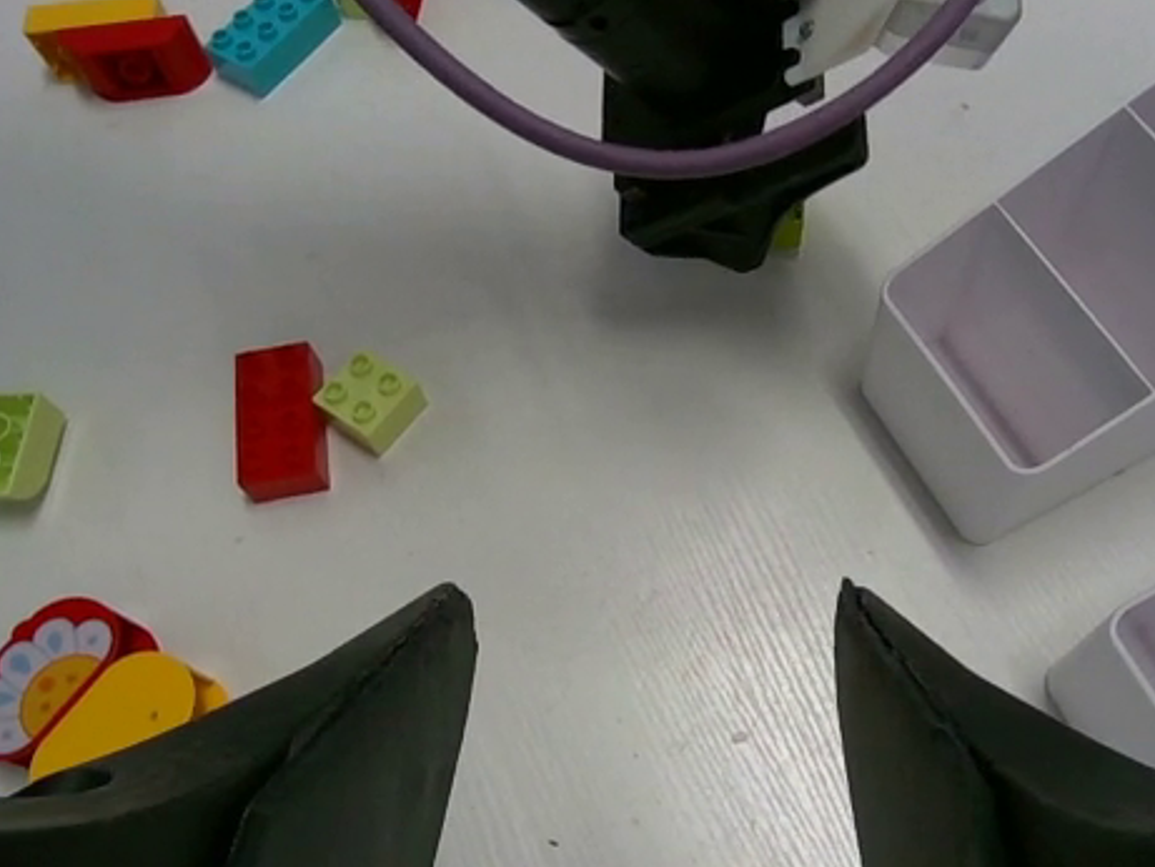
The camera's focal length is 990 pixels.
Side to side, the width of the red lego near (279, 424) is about 35 millimeters.
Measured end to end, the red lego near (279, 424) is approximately 65 millimeters.
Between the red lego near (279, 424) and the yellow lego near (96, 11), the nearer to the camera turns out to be the red lego.
